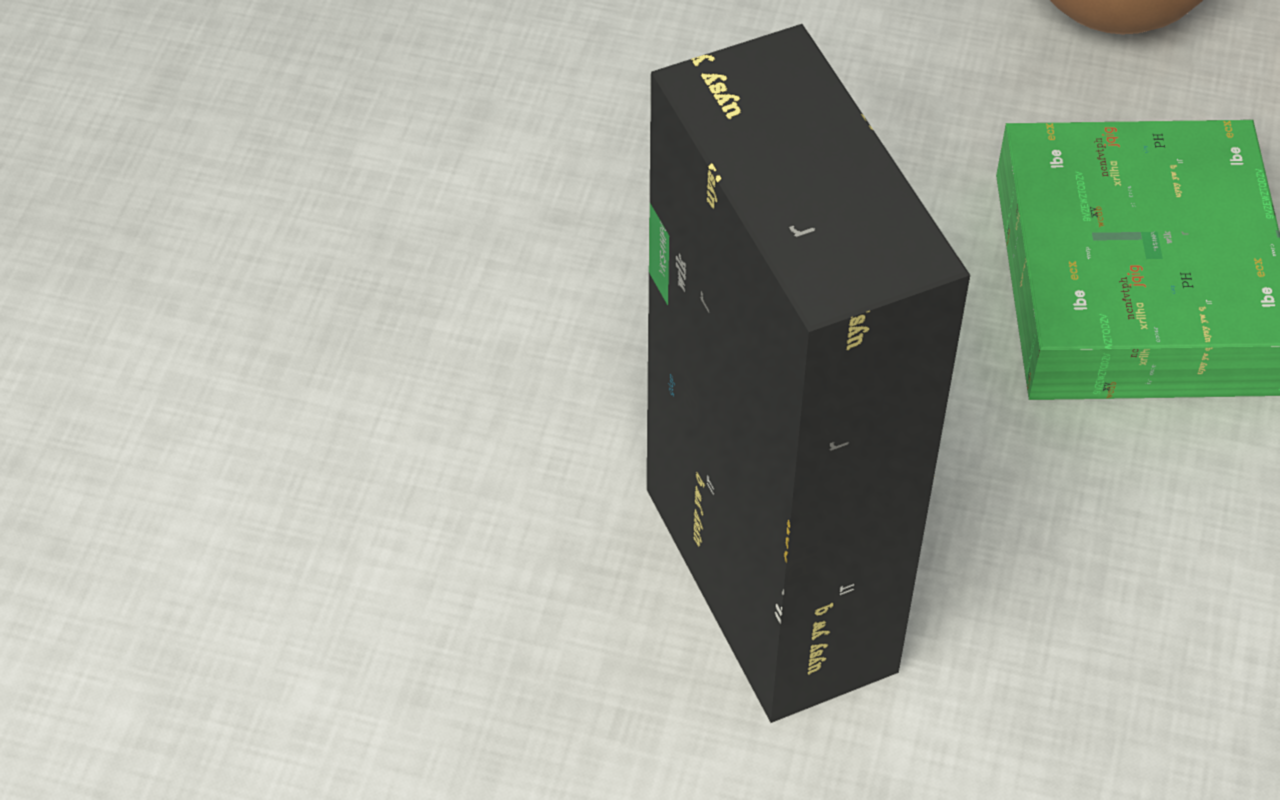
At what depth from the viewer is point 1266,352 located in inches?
27.79

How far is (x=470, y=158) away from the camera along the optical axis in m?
0.78

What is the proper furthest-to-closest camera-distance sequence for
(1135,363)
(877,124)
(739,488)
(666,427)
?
(877,124) > (1135,363) > (666,427) > (739,488)

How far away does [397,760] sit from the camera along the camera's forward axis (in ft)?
2.14

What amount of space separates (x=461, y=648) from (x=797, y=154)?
196 millimetres

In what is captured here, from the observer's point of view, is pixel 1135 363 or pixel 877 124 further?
pixel 877 124

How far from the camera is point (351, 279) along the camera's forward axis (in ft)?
2.46

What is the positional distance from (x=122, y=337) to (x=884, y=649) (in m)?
0.25

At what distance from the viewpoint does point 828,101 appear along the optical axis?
0.56 metres

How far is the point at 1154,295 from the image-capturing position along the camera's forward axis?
713 mm

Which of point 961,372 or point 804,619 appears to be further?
point 961,372

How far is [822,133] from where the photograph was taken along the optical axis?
55.0 cm

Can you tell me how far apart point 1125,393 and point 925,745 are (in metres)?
0.13

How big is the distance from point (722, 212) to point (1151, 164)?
0.24 metres

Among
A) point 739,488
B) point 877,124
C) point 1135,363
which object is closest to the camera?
point 739,488

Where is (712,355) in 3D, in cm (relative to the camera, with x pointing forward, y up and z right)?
(59.3, 1.1, 1.8)

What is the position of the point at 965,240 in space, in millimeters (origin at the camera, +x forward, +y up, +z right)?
(760, 50, 102)

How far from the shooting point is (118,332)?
73.7 centimetres

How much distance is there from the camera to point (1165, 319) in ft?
2.32

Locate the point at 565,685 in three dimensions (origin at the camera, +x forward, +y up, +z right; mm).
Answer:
(666, -78, -20)

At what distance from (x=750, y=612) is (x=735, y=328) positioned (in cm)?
10.3

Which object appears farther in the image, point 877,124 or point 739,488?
point 877,124

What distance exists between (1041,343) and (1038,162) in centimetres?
7.0
